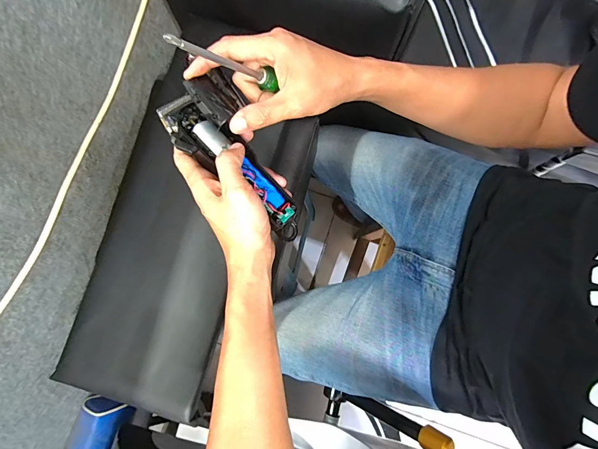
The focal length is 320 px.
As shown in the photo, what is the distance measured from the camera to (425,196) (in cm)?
54.2

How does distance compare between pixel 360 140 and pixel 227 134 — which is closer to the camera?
pixel 227 134

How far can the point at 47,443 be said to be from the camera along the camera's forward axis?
25.77 inches

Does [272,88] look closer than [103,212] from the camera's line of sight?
Yes

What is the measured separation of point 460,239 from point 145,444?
46.7 centimetres

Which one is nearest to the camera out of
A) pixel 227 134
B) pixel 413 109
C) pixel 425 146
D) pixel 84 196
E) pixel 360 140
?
pixel 227 134

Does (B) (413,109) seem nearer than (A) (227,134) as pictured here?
No

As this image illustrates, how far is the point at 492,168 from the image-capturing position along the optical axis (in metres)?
0.543

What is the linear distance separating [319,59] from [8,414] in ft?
2.328

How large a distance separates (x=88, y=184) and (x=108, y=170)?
5.3 cm

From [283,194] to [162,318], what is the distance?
10.60 inches

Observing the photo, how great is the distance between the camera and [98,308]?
45.8 centimetres

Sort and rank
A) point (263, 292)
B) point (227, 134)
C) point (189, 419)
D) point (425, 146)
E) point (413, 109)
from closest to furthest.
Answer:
point (263, 292) < point (227, 134) < point (413, 109) < point (189, 419) < point (425, 146)

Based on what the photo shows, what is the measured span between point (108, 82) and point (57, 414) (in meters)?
0.655

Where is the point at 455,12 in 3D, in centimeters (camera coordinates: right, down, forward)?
(28.5, -38.6, 59.1)

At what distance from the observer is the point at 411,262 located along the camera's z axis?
51.8cm

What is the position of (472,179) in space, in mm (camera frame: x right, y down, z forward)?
(282, -74, 528)

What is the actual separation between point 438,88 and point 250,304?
11.52 inches

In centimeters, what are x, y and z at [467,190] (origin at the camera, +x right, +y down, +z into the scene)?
(26.9, -5.3, 51.8)

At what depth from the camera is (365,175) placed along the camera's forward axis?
614mm

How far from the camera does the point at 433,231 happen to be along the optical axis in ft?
1.695

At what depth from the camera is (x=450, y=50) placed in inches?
22.80

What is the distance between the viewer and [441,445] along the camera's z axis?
0.429 metres
